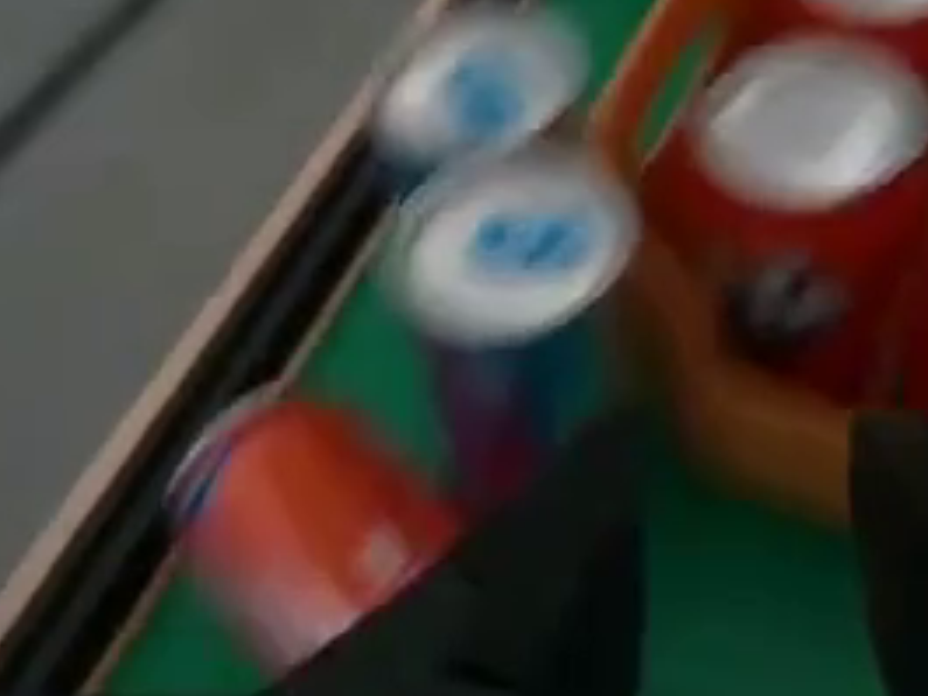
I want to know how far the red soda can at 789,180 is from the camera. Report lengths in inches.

11

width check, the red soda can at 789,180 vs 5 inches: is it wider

no

